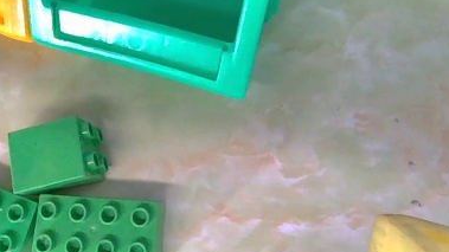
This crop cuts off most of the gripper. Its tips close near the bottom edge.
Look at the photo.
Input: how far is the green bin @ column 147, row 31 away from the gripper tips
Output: 14.6 centimeters
